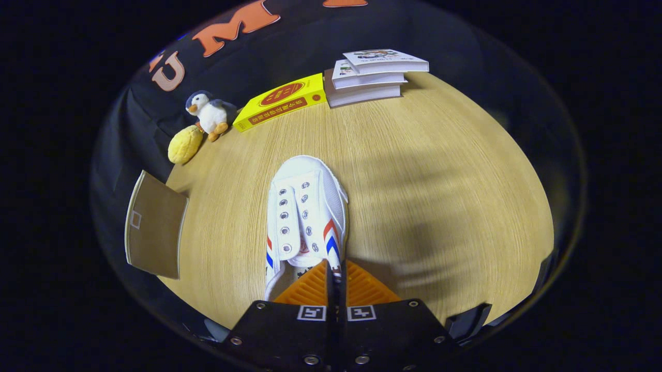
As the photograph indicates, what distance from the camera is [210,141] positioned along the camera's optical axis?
435 mm

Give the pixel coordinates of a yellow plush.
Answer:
[185,144]

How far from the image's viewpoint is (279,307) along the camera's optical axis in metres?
0.066

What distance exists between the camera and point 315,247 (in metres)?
0.146

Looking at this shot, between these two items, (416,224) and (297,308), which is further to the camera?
(416,224)

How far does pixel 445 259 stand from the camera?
0.141 meters

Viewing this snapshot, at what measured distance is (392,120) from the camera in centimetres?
26.4

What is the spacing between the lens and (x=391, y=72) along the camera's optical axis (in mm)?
231

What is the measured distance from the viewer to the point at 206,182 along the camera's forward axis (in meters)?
0.323

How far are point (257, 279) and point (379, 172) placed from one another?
230 mm

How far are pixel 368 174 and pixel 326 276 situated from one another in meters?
0.155

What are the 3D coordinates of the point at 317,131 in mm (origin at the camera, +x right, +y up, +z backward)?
(-36, 131, -296)

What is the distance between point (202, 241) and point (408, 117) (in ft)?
1.524

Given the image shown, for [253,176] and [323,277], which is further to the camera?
[253,176]

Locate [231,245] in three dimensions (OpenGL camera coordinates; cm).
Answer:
(-16.2, -9.3, -21.4)

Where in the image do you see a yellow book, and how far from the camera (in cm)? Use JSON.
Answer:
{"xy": [282, 101], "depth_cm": 33.7}

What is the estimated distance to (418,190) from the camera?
190mm

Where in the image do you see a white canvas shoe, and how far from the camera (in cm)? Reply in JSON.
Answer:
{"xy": [305, 206], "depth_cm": 16.4}

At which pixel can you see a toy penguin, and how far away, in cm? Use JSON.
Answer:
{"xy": [209, 113], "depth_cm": 36.6}

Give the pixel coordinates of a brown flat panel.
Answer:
(152,227)

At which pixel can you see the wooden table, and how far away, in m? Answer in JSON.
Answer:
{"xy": [439, 171], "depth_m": 0.194}

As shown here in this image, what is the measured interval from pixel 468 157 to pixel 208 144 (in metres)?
0.707
